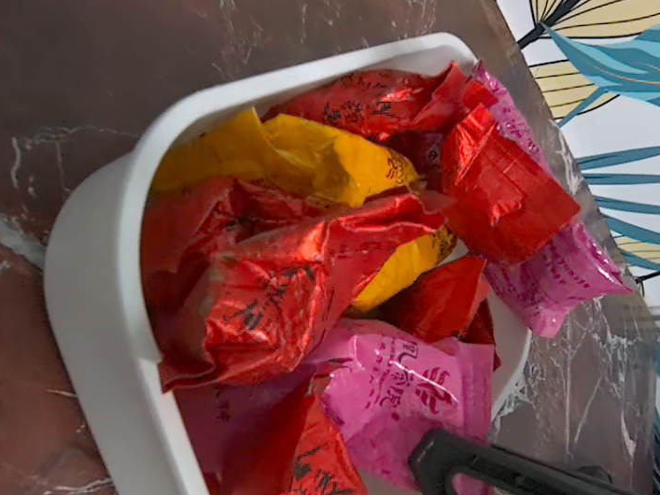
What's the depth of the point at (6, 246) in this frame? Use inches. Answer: 7 in
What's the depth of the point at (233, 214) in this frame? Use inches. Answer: 7 in
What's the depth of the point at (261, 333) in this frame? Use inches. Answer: 6 in
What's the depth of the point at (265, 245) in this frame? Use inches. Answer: 7 in
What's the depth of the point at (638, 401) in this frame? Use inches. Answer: 30 in
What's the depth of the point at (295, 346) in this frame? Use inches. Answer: 7 in
